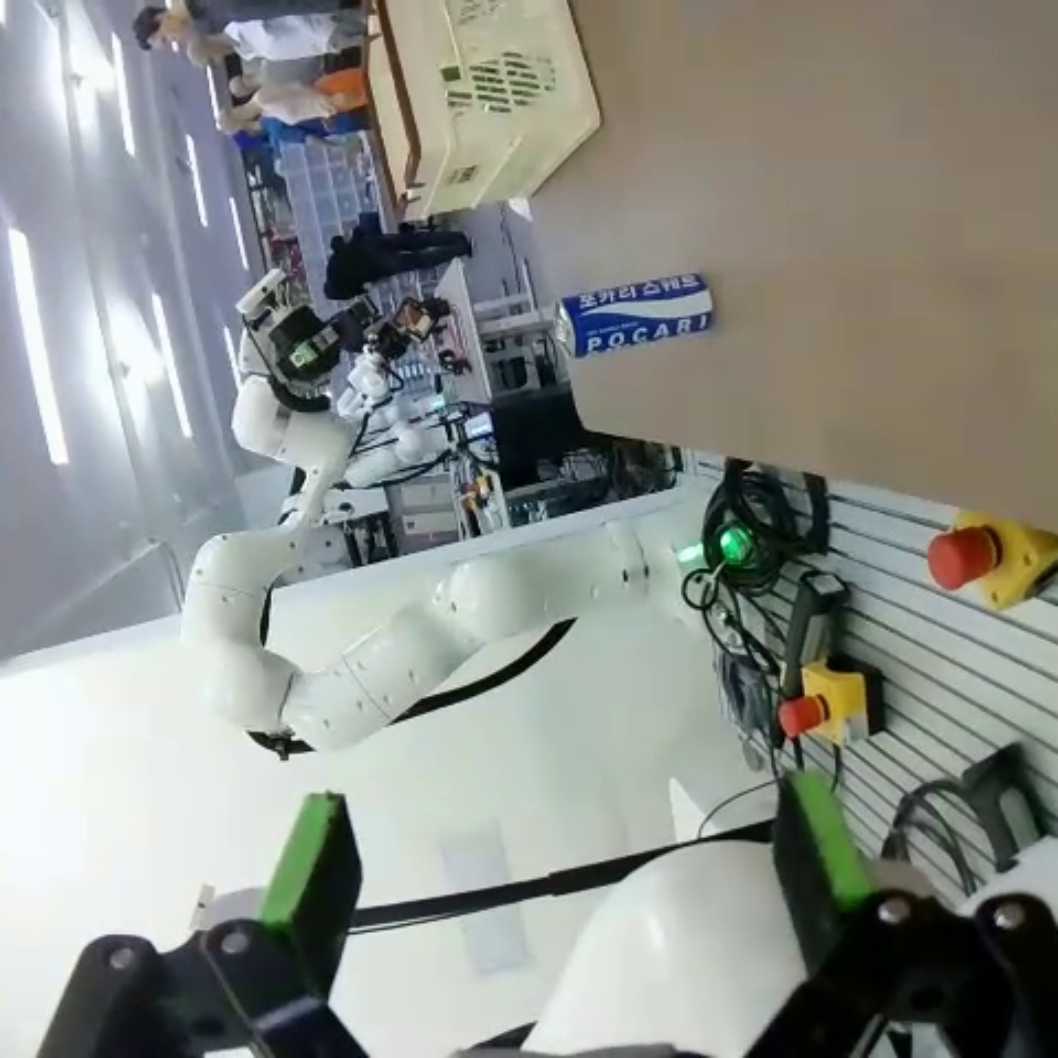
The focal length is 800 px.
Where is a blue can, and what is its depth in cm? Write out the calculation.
Position in the image: (635, 316)
Opposite edges: (631, 285), (643, 343)
Span in the image = sqrt((643 - 631)^2 + (343 - 285)^2) = 59 px
Physical span ≈ 5.0 cm
Depth = focal length * physical span / span in the image = 800 * 5.0 / 59 = 67.8 cm
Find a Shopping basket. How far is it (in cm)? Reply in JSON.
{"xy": [486, 91], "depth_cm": 73.0}
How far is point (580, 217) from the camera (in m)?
0.968
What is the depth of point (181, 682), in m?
2.011
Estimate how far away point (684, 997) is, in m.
0.230
